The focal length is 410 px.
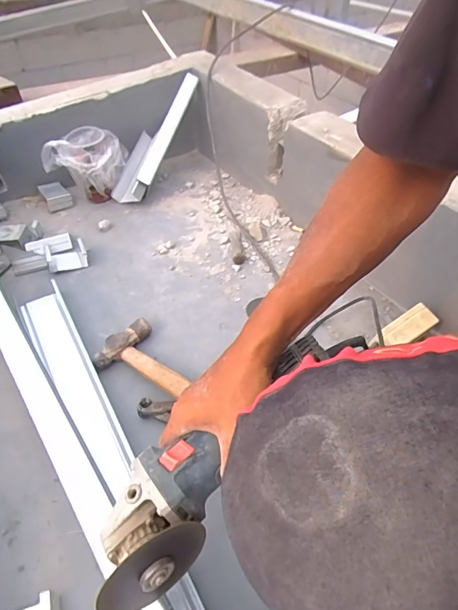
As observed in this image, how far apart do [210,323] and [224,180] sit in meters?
0.50

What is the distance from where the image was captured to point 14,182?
38.38 inches

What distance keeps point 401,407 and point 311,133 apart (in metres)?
0.74

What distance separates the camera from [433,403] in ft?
0.53

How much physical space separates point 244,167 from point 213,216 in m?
0.16

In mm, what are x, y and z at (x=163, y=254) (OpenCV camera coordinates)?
(-138, -107, 870)

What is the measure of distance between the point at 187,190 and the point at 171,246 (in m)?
0.24

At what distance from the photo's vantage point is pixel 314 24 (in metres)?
1.19

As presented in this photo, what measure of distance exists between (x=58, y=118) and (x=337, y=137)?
0.64m

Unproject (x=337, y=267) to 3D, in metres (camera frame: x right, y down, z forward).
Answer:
(0.097, -0.033, 0.368)

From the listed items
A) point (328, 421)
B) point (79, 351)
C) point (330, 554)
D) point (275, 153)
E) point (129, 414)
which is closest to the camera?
point (330, 554)

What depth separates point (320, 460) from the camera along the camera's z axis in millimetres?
153

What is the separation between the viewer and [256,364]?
14.10 inches

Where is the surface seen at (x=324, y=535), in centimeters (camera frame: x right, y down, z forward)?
(3.2, 7.9, 14.0)

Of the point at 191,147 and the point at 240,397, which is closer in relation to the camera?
the point at 240,397

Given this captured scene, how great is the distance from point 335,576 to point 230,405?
0.731 ft

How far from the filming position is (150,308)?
0.77 m

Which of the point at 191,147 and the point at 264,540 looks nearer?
the point at 264,540

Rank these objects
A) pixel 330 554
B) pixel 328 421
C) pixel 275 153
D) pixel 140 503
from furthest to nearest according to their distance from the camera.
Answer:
pixel 275 153
pixel 140 503
pixel 328 421
pixel 330 554

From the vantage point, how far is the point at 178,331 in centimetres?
71.8

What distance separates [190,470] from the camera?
35.9 cm

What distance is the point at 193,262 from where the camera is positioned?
2.816 ft

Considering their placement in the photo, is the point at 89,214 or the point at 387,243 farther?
the point at 89,214
